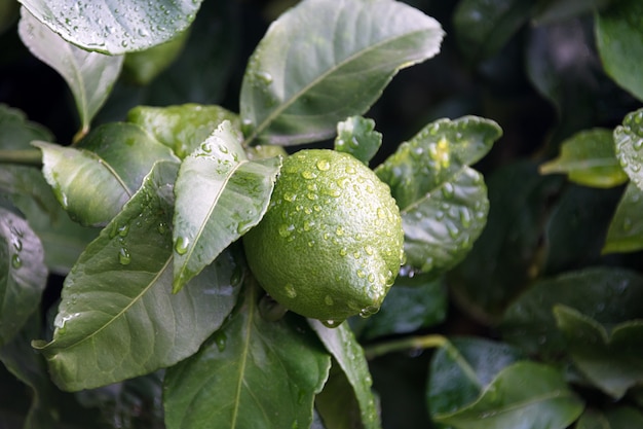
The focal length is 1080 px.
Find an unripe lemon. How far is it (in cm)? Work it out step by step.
Location: (328, 238)
Edges: (328, 151), (328, 322)
Apparent span = 322 - 151 = 171 px
Physical span ~ 5.6 cm
Depth = focal length * physical span / apparent span = 1080 * 5.6 / 171 = 35.4 cm
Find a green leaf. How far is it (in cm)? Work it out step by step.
Location: (135, 297)
Edges: (75, 390), (176, 166)
Apparent span = sqrt((176 - 75)**2 + (390 - 166)**2) = 246 px
Physical span ~ 8.3 cm
Depth = focal length * physical span / apparent span = 1080 * 8.3 / 246 = 36.4 cm
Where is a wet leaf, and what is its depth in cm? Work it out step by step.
Location: (218, 200)
Edges: (175, 290), (238, 136)
Apparent span = sqrt((238 - 175)**2 + (290 - 136)**2) = 166 px
Physical span ~ 5.2 cm
Depth = focal length * physical span / apparent span = 1080 * 5.2 / 166 = 33.8 cm
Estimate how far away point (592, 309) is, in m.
0.496
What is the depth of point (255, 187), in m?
0.345
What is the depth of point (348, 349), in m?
0.395
